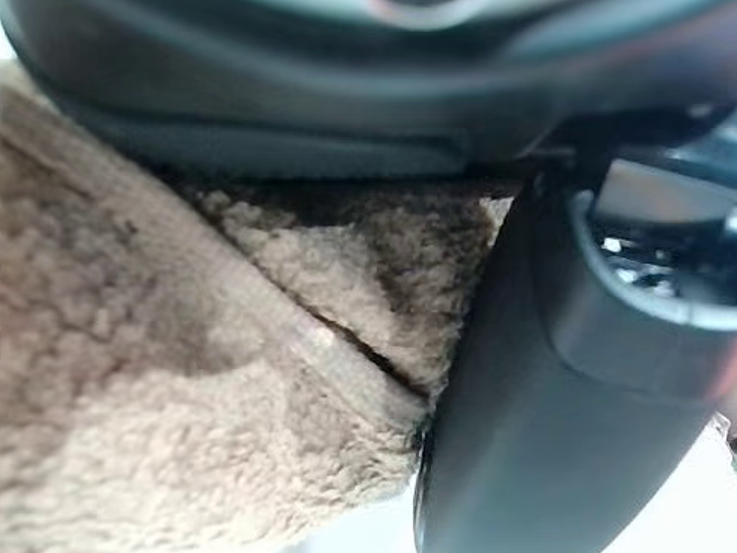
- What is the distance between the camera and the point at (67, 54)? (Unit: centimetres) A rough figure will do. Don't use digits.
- five centimetres
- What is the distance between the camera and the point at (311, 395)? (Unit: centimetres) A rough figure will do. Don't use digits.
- eight centimetres
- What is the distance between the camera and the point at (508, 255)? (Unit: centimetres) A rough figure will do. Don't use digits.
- seven centimetres
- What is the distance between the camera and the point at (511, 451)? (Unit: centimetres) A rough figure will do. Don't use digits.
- seven centimetres
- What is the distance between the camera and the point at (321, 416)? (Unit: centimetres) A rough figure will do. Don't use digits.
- eight centimetres
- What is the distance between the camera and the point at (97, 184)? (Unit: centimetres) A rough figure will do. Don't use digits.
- seven centimetres
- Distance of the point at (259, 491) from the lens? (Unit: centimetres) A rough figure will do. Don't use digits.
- eight centimetres
